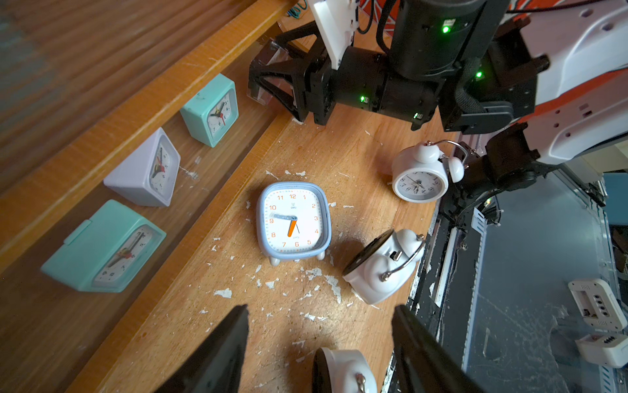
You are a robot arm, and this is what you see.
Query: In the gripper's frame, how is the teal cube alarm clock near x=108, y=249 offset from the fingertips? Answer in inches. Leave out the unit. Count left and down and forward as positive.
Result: +6.2, +0.9, +2.6
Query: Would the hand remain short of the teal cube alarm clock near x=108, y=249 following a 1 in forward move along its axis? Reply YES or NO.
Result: YES
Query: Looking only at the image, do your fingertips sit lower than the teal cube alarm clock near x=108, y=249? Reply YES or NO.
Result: YES
